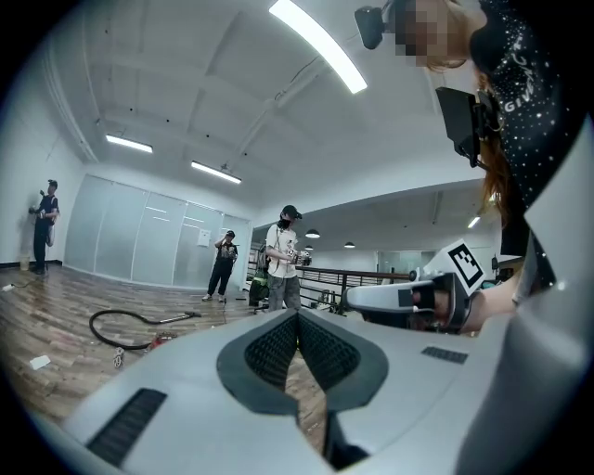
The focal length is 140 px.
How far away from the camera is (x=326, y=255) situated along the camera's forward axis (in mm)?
9197

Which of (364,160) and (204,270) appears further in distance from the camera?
(204,270)

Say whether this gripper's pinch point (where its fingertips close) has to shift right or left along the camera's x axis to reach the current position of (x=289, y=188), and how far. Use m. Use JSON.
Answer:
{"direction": "left", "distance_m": 0.249}

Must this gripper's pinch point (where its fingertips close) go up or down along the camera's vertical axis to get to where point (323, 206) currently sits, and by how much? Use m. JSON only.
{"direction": "up", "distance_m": 0.715}

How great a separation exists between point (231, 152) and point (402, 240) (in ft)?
26.246

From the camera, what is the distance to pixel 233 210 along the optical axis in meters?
4.424

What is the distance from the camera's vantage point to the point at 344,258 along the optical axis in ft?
27.137

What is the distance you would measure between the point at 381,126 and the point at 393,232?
203.73 inches

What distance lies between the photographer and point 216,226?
4.021 meters

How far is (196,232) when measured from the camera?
3.584 m

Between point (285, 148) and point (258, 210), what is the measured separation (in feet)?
8.150

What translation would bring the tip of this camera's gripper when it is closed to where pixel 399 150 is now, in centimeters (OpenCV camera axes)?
(177.1, -158.5, 177.8)

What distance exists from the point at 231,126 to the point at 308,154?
2.034 m

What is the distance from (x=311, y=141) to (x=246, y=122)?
1.574 metres

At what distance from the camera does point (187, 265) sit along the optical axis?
3338 millimetres

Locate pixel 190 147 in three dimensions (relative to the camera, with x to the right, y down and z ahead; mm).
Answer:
(-2948, -2500, 2910)

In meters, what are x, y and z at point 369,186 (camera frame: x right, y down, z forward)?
(1.254, -0.892, 2.193)

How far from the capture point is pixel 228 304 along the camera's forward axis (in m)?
2.766

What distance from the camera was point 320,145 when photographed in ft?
10.005

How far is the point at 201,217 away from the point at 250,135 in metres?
2.687

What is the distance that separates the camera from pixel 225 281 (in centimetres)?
305.5

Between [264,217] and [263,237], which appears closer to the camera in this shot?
[264,217]

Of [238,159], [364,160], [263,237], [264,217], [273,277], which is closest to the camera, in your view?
[273,277]

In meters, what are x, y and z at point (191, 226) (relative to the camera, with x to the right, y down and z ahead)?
(-3.072, -0.332, 3.498)

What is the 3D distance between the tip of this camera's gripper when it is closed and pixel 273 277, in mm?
1471

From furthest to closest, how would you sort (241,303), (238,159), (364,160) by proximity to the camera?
(238,159) → (241,303) → (364,160)

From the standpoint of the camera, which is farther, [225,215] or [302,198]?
[225,215]
